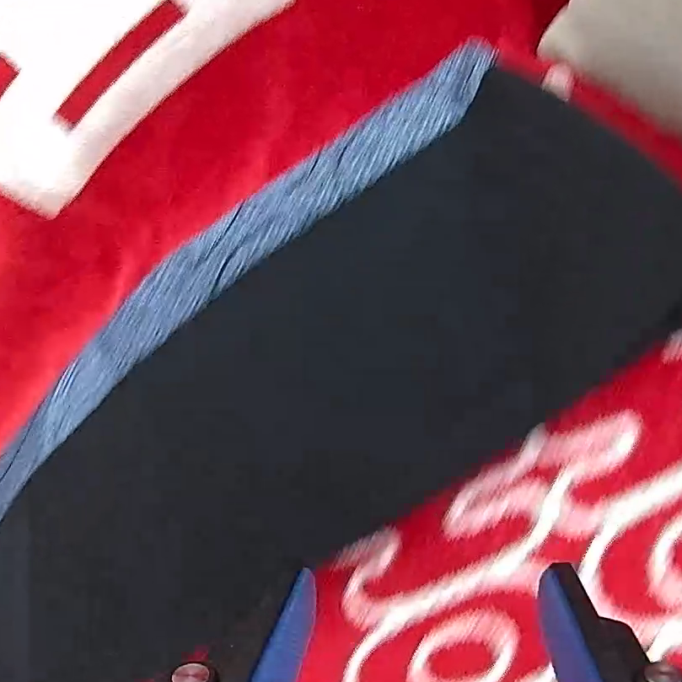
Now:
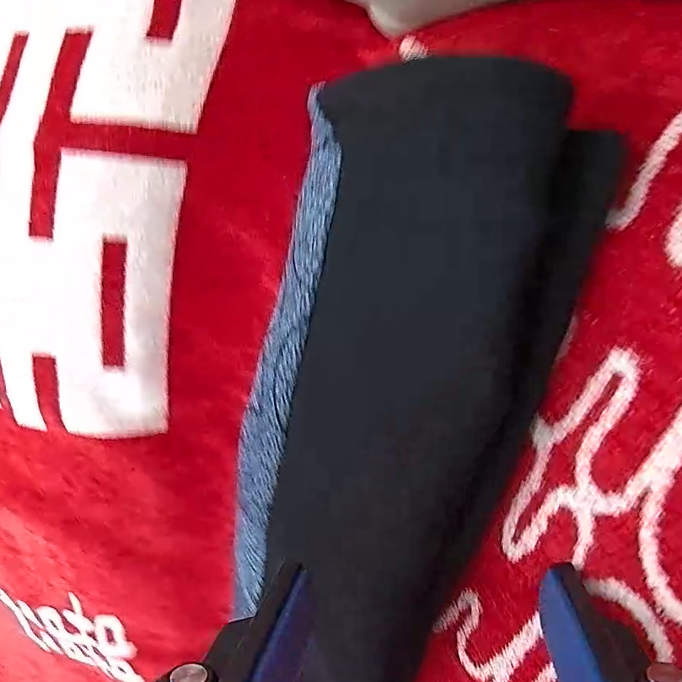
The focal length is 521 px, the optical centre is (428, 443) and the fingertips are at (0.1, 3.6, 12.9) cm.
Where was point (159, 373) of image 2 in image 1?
[96, 159]
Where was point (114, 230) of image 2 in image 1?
out of view
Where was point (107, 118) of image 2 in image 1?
out of view
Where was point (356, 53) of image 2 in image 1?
[498, 37]
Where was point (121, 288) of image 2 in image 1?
[138, 53]
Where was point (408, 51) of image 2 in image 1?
[554, 80]
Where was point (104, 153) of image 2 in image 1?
out of view
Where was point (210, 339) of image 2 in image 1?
[164, 158]
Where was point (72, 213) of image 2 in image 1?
out of view
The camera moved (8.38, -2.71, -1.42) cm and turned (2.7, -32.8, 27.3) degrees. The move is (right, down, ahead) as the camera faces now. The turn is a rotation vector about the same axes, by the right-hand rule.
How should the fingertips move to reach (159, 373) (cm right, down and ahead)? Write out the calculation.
In image 1: (96, 159)
Lens distortion: too large to triangulate
Depth ≈ 28.5 cm
Right of the camera ≈ -16.3 cm
Down from the camera ≈ -4.2 cm
From the fingertips = (right, down, depth) - fingertips = (-16.3, -4.2, 28.5) - (0.1, 3.6, 12.9) = (-16.4, -7.8, 15.6) cm
Between the fingers? no
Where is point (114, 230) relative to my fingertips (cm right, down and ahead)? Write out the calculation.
In image 1: out of view, so can't triangulate
Depth ≈ 22.2 cm
Right of the camera ≈ -16.6 cm
Down from the camera ≈ -11.3 cm
From the fingertips = (right, down, depth) - fingertips = (-16.6, -11.3, 22.2) - (0.1, 3.6, 12.9) = (-16.7, -14.9, 9.3) cm
Between the fingers? no
